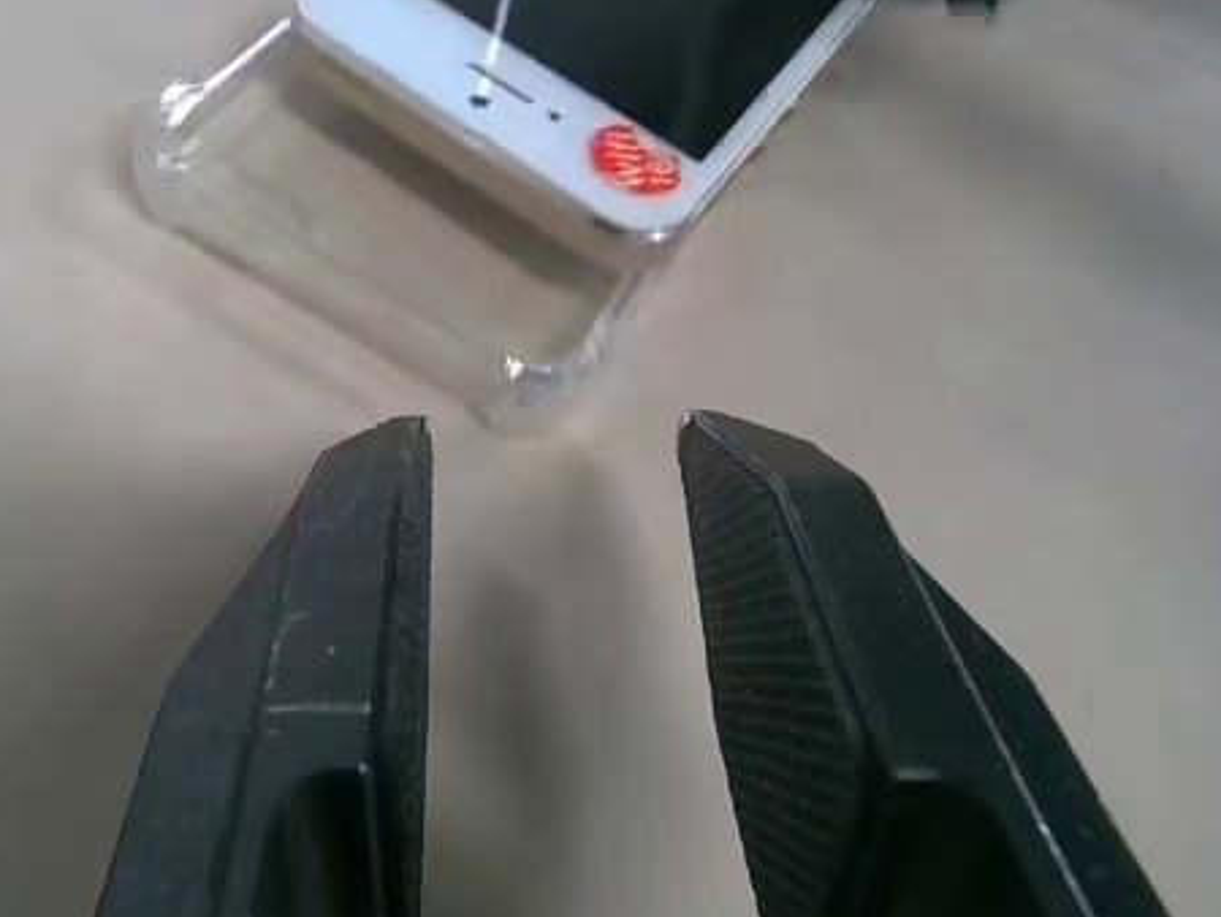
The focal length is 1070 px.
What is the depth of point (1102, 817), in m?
0.059
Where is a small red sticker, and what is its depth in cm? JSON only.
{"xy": [641, 169], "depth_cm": 12.0}
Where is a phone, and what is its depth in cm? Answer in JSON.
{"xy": [592, 20], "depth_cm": 13.2}
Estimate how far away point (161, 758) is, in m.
0.063
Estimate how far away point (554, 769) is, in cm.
8.9
